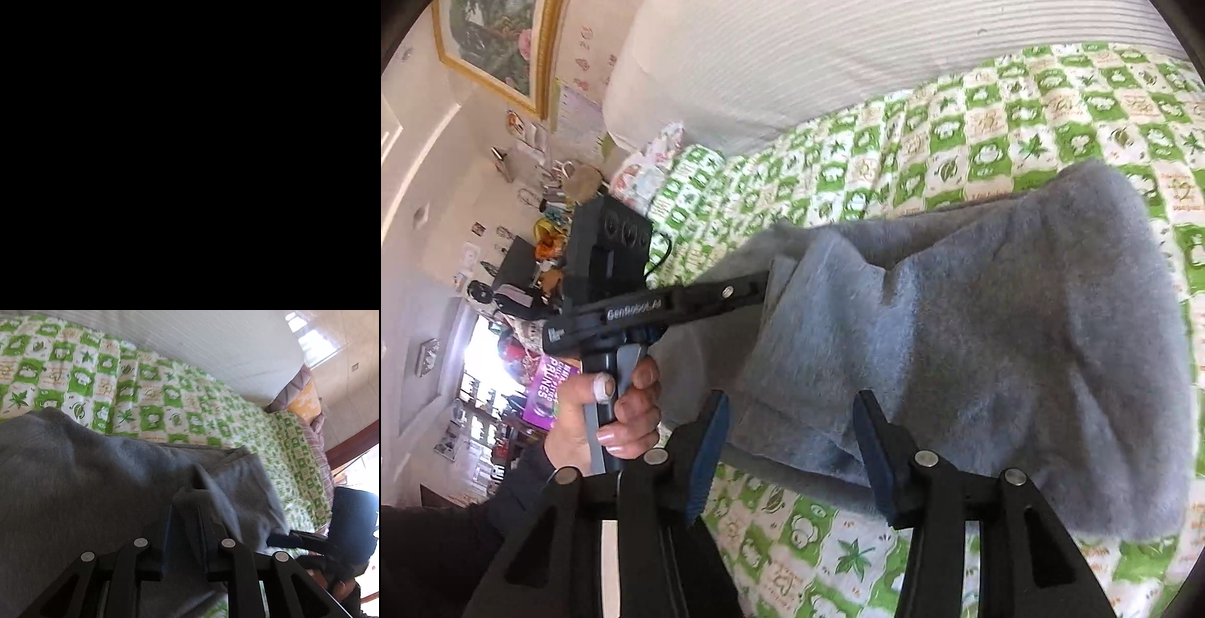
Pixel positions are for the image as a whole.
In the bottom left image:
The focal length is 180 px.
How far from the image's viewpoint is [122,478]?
0.468 feet

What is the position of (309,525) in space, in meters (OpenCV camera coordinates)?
(0.397, 0.203, 0.458)

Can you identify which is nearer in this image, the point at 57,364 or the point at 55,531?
the point at 55,531

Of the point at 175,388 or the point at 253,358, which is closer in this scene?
the point at 175,388

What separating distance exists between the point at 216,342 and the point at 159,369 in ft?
0.653

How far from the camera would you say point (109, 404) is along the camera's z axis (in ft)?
0.655

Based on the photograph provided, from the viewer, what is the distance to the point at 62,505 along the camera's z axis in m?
0.104

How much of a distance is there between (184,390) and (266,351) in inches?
14.98

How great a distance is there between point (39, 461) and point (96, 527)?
0.228ft

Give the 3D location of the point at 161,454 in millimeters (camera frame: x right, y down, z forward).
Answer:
(-29, -10, 179)

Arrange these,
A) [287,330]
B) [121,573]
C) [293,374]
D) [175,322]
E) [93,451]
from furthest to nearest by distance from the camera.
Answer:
1. [293,374]
2. [287,330]
3. [175,322]
4. [93,451]
5. [121,573]

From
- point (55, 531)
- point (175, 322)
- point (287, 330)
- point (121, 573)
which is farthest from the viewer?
point (287, 330)

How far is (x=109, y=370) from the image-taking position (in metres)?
0.213

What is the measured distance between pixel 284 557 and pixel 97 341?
1.125 ft

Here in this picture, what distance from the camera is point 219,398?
38.5cm

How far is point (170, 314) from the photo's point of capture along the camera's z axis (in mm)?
255

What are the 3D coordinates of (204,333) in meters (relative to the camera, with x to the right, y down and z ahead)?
(0.037, -0.304, 0.330)

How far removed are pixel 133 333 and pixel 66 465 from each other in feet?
0.920

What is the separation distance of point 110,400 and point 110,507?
5.68 inches

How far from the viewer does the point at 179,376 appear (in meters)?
0.312

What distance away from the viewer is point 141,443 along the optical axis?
0.173 meters

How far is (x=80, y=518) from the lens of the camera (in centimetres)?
11.0

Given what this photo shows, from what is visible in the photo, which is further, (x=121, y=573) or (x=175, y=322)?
(x=175, y=322)
